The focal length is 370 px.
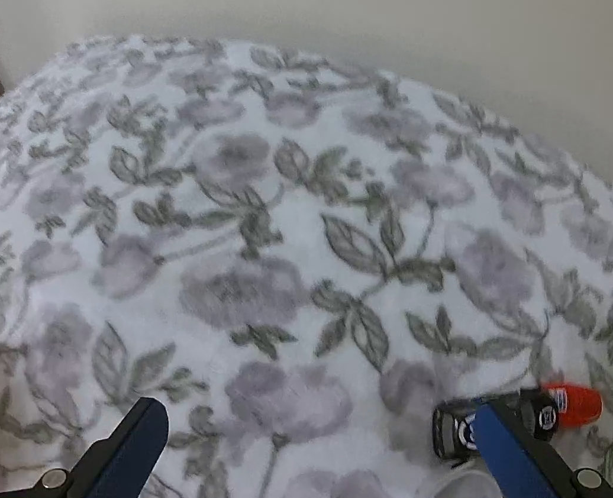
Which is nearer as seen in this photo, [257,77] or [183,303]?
[183,303]

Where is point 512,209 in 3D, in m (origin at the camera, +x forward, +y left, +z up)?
(0.259, -0.164, 0.037)

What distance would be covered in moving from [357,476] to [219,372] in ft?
0.313

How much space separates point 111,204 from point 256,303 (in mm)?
152

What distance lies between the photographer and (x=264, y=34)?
0.402 meters

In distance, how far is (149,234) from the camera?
0.244 m

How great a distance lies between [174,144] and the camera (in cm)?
29.6

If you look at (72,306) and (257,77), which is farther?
(257,77)

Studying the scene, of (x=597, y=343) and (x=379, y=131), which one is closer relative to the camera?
(x=597, y=343)

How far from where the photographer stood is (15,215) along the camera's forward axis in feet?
0.861

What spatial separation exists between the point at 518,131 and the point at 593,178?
96 mm

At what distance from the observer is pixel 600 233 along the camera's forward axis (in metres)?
0.250

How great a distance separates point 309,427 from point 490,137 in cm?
29.7

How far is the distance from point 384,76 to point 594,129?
0.770 ft

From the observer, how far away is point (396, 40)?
339 millimetres

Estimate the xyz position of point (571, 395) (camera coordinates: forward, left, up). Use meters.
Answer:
(0.162, -0.160, -0.083)

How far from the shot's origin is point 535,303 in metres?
0.214

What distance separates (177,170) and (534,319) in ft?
0.949

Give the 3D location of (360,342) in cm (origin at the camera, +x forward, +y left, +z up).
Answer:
(20.3, -3.1, -5.4)

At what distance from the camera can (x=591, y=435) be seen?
16.2cm

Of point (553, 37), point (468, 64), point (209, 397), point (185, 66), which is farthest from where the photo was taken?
point (185, 66)

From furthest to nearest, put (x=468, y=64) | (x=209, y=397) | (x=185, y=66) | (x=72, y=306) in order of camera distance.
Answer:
(x=185, y=66) > (x=468, y=64) > (x=72, y=306) > (x=209, y=397)

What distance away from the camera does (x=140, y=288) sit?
8.69 inches
